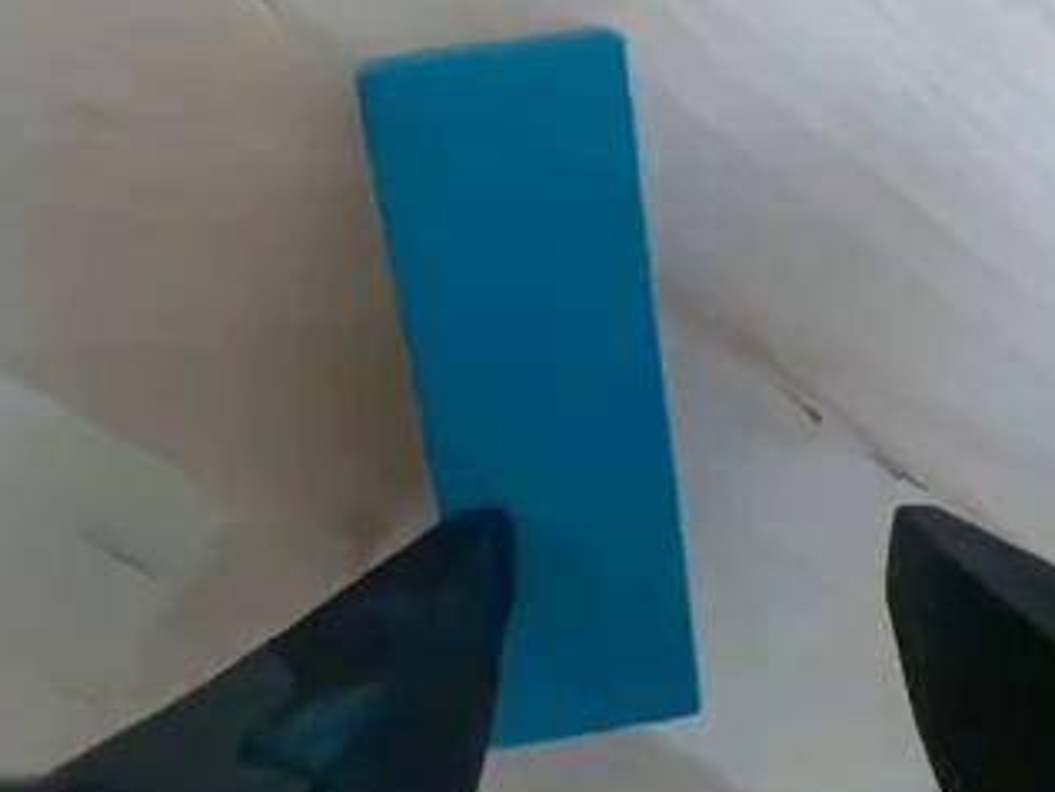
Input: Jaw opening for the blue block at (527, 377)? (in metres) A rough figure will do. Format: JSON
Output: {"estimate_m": 0.02}
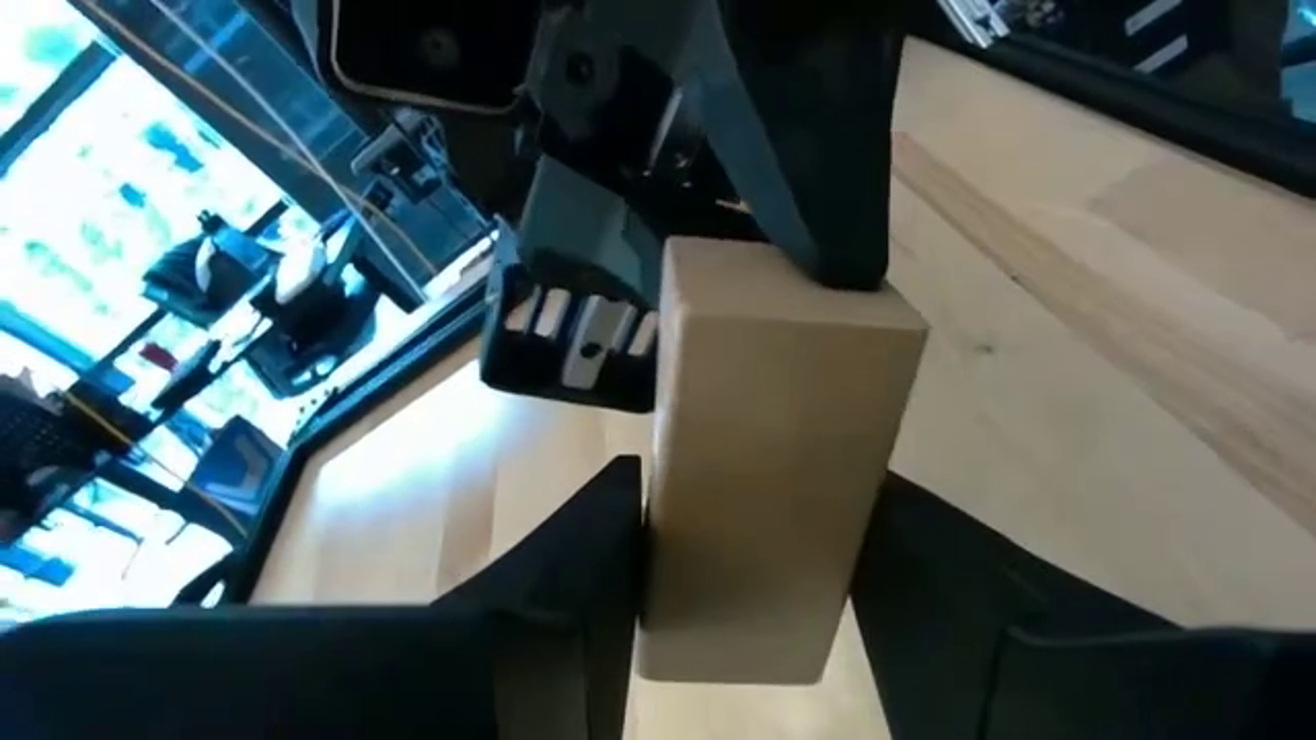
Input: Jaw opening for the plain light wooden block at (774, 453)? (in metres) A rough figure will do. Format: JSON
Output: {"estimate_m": 0.03}
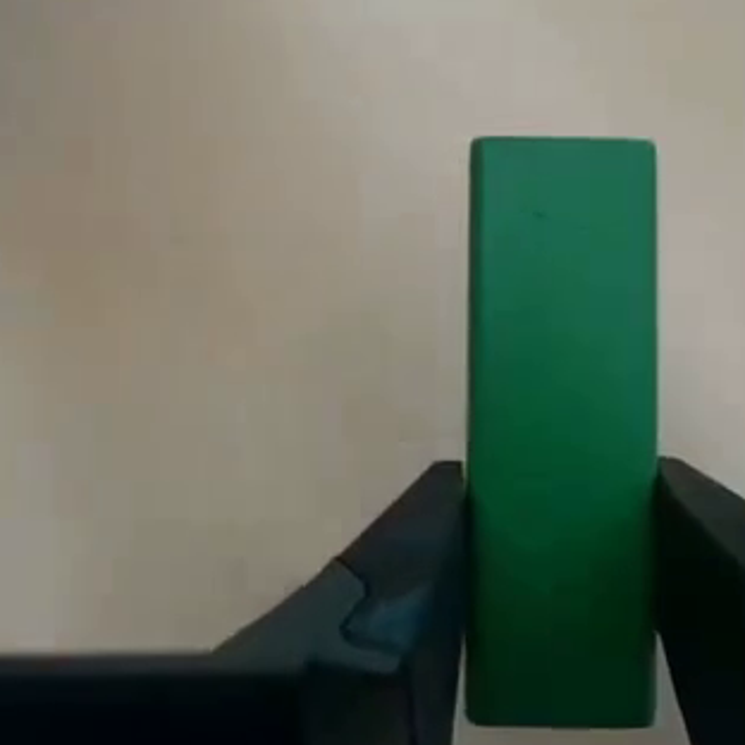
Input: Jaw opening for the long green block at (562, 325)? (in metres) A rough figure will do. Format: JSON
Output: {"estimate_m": 0.02}
